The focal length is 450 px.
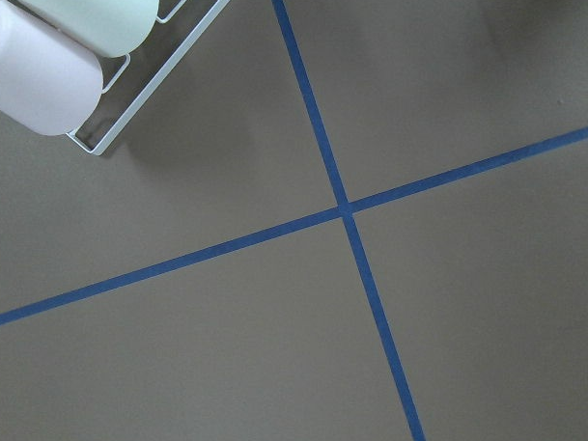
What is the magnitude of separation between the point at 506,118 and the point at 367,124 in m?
0.123

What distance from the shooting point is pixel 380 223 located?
0.407 metres

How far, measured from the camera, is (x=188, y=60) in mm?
430

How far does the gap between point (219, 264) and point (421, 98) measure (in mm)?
240

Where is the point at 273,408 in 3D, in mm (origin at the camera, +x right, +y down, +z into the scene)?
(-18, 172, 409)

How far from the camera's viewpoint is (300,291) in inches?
16.20

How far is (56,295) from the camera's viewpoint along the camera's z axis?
0.433 meters

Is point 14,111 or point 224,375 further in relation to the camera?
point 224,375

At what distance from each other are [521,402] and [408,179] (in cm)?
21.9

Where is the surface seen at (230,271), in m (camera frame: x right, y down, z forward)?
(-0.059, 0.048, 0.418)

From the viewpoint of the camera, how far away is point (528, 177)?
39.7 cm

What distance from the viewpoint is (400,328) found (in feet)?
1.319

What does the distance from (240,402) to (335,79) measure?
1.020 feet

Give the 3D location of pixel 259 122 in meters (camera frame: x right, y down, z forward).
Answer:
(-0.033, -0.092, 0.421)

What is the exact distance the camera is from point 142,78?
1.416ft

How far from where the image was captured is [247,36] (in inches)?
16.74

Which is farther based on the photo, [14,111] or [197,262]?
[197,262]

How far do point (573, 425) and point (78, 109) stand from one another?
0.481m

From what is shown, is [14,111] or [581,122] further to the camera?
[581,122]

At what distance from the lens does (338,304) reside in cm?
40.8

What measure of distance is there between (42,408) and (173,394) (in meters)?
0.130
